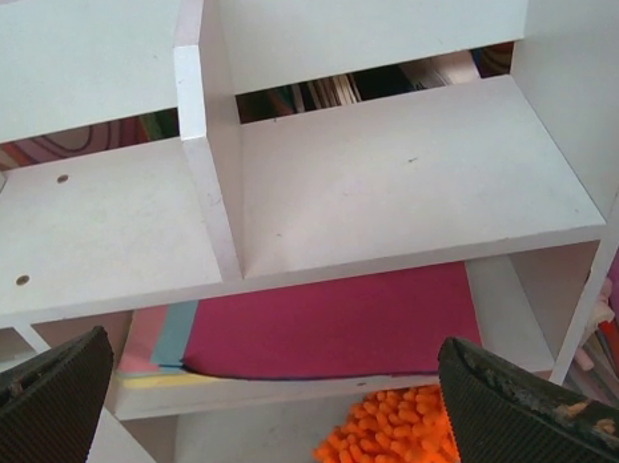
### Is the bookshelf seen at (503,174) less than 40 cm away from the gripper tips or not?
Yes.

